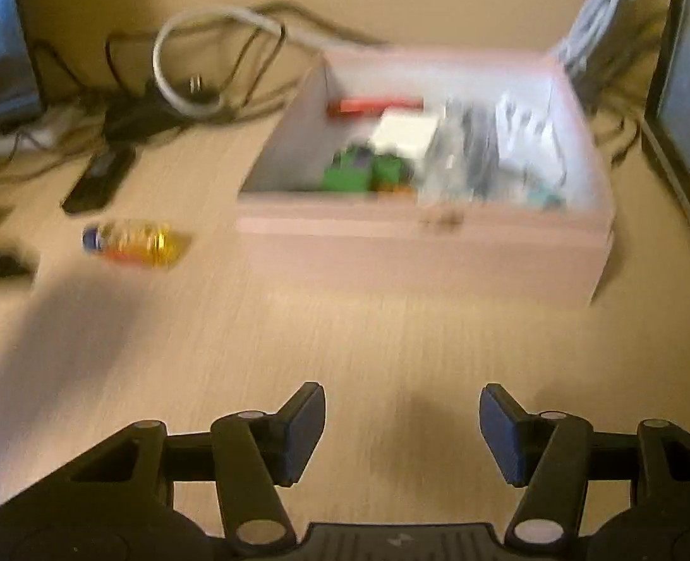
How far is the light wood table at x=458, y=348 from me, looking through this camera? 24 centimetres
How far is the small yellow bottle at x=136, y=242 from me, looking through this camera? 30 centimetres
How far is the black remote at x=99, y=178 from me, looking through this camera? 38 centimetres
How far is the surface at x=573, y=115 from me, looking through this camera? 27 centimetres
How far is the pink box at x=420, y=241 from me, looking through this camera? 23 centimetres
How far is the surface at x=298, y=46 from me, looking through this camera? 42 centimetres
